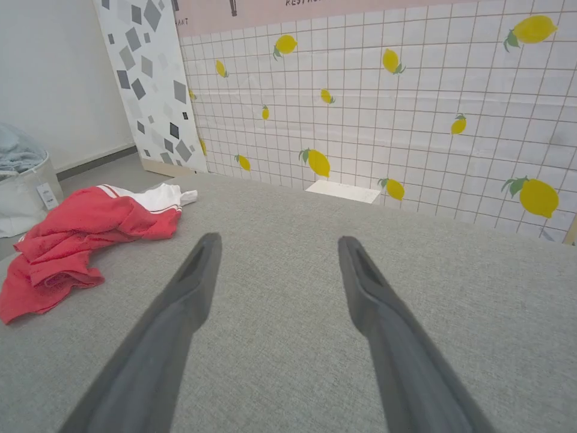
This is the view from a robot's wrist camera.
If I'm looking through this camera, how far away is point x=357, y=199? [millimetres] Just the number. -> 898
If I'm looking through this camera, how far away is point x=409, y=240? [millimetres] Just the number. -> 339
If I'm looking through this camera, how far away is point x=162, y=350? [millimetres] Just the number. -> 64
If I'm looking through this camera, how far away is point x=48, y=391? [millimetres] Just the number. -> 211
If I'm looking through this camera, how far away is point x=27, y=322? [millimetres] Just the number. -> 270
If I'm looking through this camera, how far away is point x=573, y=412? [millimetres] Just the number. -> 176
